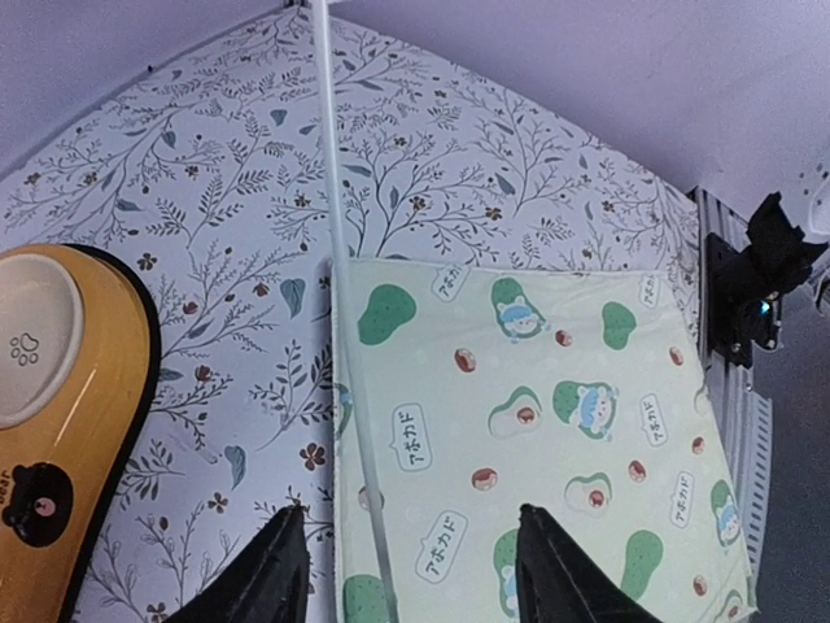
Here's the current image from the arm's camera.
* **the orange double pet bowl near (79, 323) left or right of hand:** Left.
* **jaw tips to the orange double pet bowl forward along the tool axis:** 133mm.
* **fingertips to the thin white pole:** 179mm.
